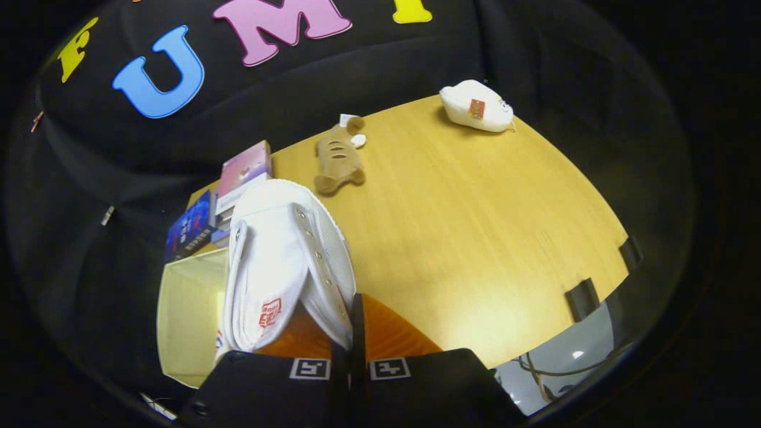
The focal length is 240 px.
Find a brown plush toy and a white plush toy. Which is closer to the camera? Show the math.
Brown plush toy: at (340, 160), depth ≈ 53.5 cm
White plush toy: at (478, 108), depth ≈ 43.6 cm
Compare the depths: 43.6 < 53.5
Closer to the camera: white plush toy
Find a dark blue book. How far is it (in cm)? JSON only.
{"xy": [191, 229], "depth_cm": 55.8}
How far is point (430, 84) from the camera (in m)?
0.77
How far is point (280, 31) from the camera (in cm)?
50.0
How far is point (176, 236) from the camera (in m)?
0.59
